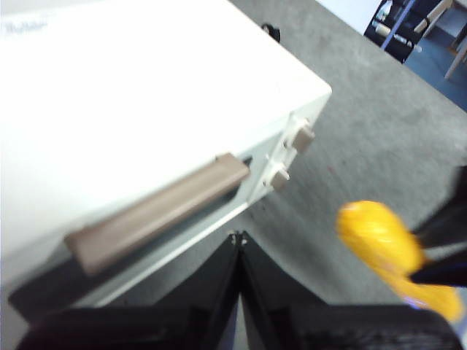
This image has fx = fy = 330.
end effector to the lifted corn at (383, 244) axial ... 11.5 cm
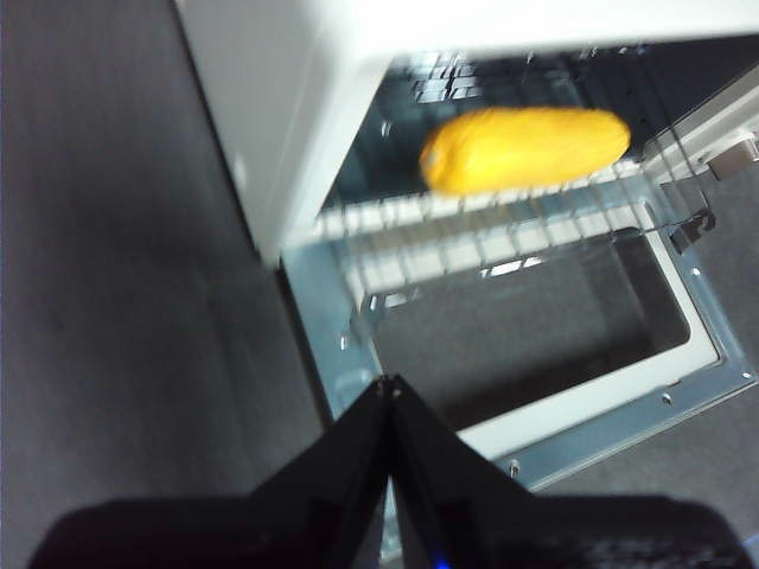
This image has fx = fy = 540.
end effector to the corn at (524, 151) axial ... 16.8 cm
